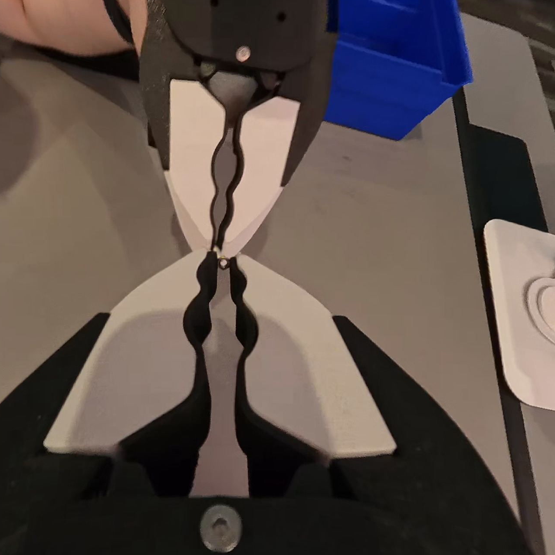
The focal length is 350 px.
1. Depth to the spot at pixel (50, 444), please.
About 5.6 cm
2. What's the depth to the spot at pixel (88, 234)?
About 30.4 cm
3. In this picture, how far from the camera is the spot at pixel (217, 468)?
About 27.2 cm
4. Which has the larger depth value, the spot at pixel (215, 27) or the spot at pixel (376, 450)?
The spot at pixel (215, 27)
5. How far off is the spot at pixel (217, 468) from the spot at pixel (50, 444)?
About 24.9 cm
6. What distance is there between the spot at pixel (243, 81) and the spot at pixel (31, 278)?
About 23.6 cm
